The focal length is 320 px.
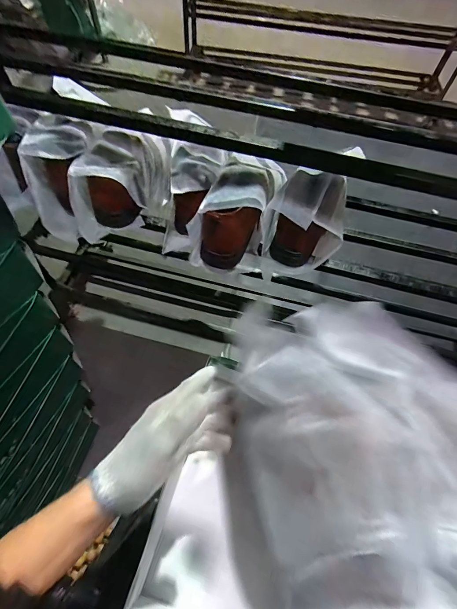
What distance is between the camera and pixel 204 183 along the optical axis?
57.7 cm

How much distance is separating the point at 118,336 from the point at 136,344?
7.7 cm

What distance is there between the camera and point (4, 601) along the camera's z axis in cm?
27.3

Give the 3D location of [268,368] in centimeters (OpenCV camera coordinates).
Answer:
(3.5, 5.6, 27.9)

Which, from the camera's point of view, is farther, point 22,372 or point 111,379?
point 111,379

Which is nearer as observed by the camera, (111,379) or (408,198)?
(111,379)

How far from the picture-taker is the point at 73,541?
0.292 meters

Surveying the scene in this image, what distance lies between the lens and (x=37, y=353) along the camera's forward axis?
1.952 ft

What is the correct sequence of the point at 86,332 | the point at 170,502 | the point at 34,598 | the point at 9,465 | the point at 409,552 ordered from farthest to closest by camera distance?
1. the point at 86,332
2. the point at 9,465
3. the point at 170,502
4. the point at 34,598
5. the point at 409,552

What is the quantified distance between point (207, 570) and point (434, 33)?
267.1cm

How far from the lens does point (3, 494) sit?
60.9 centimetres

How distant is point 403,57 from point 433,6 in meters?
0.247

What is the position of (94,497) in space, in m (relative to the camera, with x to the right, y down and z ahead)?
(-0.123, 0.177, 0.295)

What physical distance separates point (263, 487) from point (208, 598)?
0.245 meters

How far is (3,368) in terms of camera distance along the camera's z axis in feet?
1.688

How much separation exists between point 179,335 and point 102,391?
0.374 meters

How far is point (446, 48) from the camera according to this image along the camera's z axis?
185.9 centimetres

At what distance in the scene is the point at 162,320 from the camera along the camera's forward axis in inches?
49.87

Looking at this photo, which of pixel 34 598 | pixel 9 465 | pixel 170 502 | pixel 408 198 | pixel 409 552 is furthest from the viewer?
pixel 408 198

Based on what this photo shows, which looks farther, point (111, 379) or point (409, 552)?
point (111, 379)

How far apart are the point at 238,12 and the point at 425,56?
3.816 ft

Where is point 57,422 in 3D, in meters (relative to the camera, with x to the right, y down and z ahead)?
(-0.391, 0.270, 0.731)

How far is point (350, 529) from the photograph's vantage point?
0.197 meters
